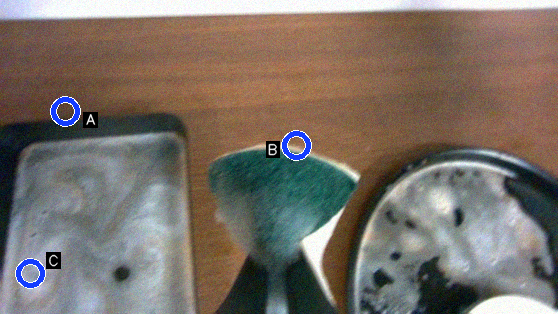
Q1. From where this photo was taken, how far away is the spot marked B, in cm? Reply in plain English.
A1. As far as I can tell, the spot marked B is 35.2 centimeters from the camera.

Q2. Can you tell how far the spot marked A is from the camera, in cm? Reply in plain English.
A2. The spot marked A lies at roughly 32.7 centimeters from the camera.

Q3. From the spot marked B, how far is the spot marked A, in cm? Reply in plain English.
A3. A straight line from the spot marked B to the spot marked A would be 27.4 centimeters long.

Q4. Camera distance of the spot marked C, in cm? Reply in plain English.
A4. The distance from the camera to the spot marked C comes out to 26.7 centimeters.

